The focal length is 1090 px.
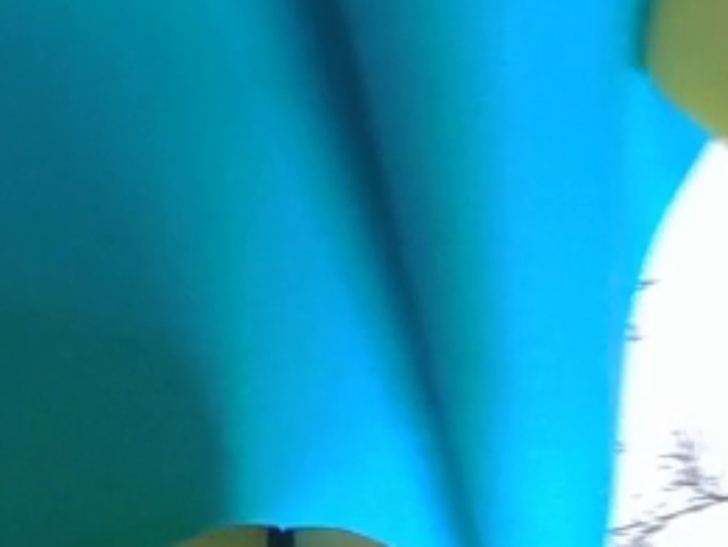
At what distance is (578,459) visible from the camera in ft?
0.443

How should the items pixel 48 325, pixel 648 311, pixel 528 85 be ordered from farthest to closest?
pixel 648 311, pixel 528 85, pixel 48 325

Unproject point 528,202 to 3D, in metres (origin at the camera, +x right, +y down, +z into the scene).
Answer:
(0.016, -0.007, 0.112)

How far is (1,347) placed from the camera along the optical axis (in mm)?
78

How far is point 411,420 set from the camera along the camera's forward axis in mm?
113

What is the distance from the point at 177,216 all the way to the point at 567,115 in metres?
0.046

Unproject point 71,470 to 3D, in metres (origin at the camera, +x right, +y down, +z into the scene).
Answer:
(-0.024, 0.016, 0.087)

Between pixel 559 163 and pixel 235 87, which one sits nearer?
pixel 235 87

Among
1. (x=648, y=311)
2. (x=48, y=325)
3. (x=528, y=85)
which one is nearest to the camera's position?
(x=48, y=325)

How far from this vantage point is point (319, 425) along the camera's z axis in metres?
0.104

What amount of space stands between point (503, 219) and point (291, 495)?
0.034 meters

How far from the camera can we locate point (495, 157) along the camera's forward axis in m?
0.106

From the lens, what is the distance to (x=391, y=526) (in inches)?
4.65

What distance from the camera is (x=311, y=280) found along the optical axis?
9.6 centimetres

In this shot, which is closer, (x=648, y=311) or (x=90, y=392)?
(x=90, y=392)

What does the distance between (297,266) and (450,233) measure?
0.018 metres

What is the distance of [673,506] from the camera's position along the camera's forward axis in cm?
16.1

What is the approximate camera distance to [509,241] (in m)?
0.112

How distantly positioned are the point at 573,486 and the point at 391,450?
34 millimetres

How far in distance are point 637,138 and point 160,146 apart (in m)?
0.060

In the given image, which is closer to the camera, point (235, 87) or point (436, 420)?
point (235, 87)

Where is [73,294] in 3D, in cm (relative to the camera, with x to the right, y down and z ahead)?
(-2.2, 0.2, 8.0)

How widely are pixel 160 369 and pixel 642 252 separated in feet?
0.212
